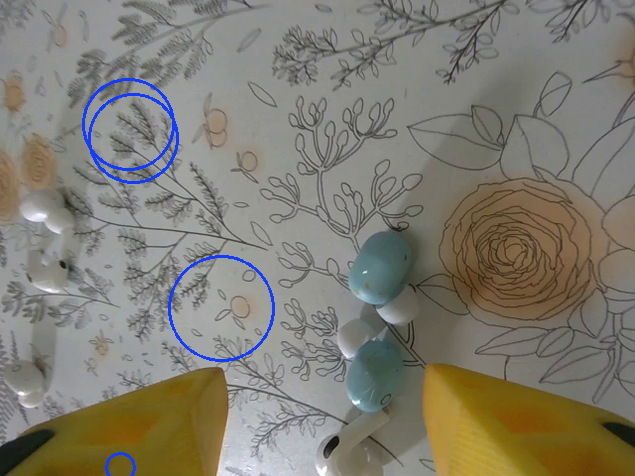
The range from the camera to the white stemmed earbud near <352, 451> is 0.126 meters.
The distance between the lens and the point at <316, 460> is 0.127 meters.
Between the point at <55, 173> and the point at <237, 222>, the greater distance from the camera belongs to the point at <55, 173>.
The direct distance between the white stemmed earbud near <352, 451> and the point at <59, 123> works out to 0.192 meters.
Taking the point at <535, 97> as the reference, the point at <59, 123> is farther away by 0.087 meters.
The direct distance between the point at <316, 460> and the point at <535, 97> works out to 0.125 meters.
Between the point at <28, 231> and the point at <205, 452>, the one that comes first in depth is the point at <205, 452>.
